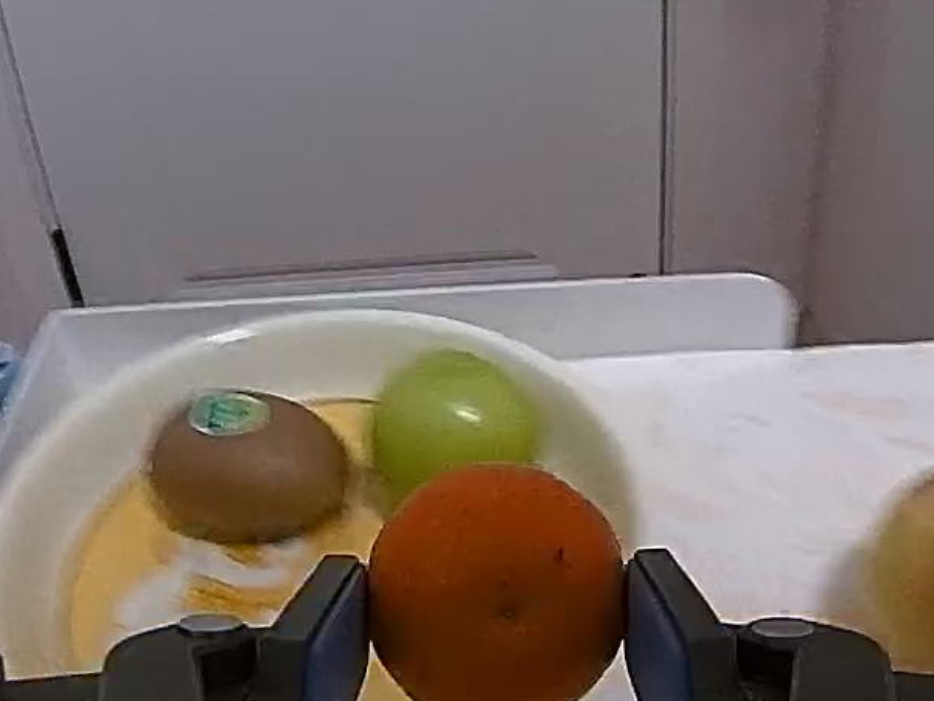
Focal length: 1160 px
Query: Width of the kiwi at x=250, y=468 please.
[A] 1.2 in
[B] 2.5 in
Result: [B]
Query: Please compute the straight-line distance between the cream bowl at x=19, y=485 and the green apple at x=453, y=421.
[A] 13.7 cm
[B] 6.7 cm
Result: [A]
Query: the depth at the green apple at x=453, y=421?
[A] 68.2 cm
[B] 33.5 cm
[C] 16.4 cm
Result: [B]
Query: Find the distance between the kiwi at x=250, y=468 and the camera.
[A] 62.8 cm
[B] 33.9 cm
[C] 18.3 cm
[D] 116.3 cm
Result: [B]
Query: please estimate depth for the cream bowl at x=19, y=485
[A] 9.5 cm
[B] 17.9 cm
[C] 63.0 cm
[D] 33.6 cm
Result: [D]
